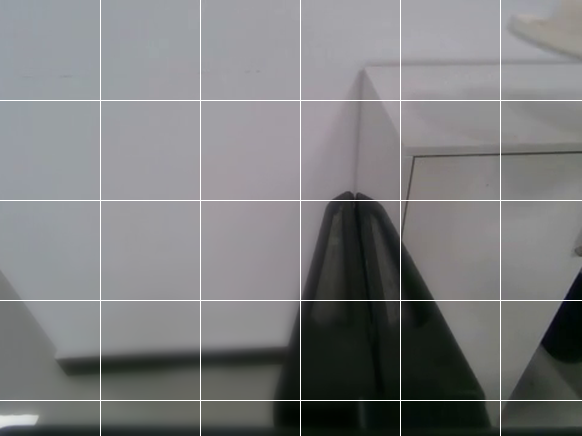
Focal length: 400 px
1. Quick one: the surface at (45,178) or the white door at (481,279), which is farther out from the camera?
The surface at (45,178)
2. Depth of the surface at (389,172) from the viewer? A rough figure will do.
46 centimetres
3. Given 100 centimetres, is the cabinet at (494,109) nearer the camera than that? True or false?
True
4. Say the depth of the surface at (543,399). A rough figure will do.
81 centimetres
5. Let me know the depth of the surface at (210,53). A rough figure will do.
58 centimetres
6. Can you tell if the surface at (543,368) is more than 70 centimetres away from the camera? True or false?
True
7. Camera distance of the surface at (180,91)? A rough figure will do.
62 centimetres
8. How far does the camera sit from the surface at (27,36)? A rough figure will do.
57 centimetres
